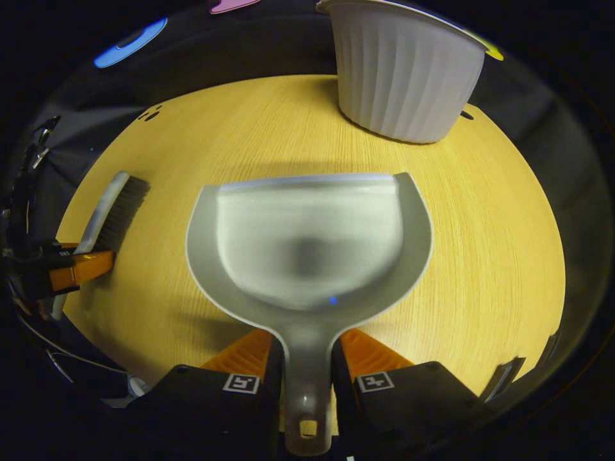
**Estimate the camera's range to the dustpan @ x=309, y=243.
1) 16.2 cm
2) 57.0 cm
3) 24.6 cm
4) 37.5 cm**
1

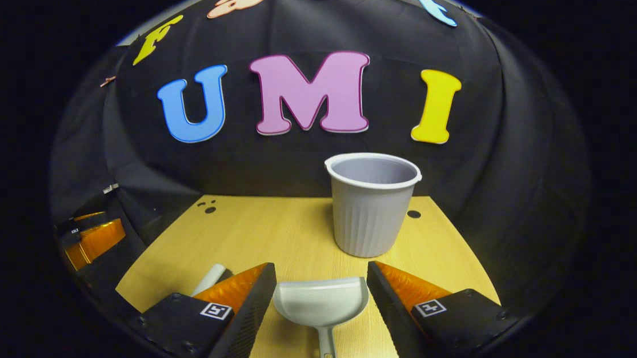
**Estimate the camera's range to the spot at x=316, y=247.
1) 49.1 cm
2) 104.9 cm
3) 224.0 cm**
1

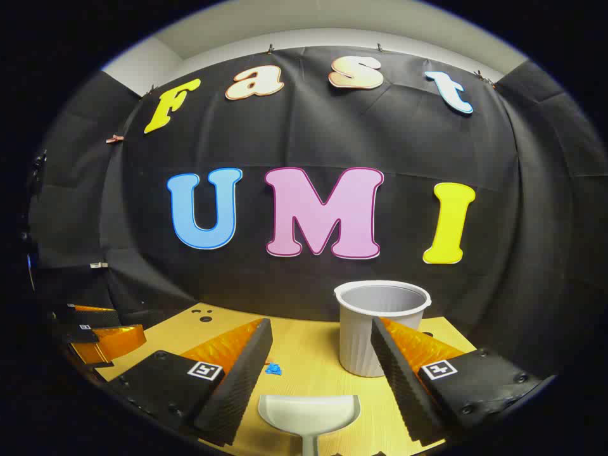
**Estimate the camera's range to the bin @ x=358, y=339.
1) 35.4 cm
2) 69.1 cm**
1

